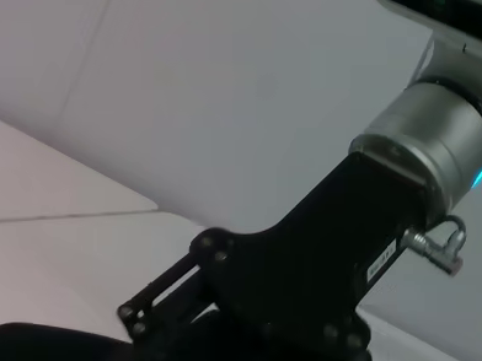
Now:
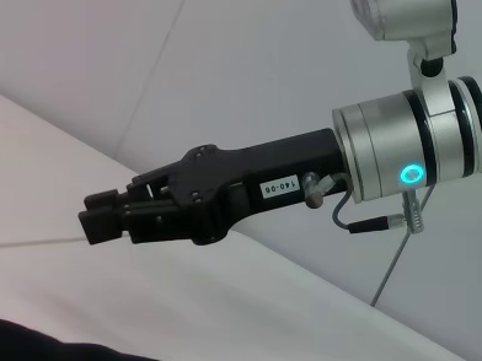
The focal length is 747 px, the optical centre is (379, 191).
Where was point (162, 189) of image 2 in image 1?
moved
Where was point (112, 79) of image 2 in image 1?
[44, 62]
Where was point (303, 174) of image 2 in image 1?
moved
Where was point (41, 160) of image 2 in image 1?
out of view
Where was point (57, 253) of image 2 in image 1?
out of view
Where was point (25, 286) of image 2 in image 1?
out of view
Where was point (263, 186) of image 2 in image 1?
moved
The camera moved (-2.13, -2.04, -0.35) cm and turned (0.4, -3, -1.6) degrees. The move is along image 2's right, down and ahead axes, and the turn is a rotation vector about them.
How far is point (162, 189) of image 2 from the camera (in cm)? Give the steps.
In image 1: it moved, so can't triangulate
Depth by eye: about 47.9 cm
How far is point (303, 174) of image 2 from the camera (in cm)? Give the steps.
In image 1: it moved, so can't triangulate
Depth by eye: about 47.1 cm
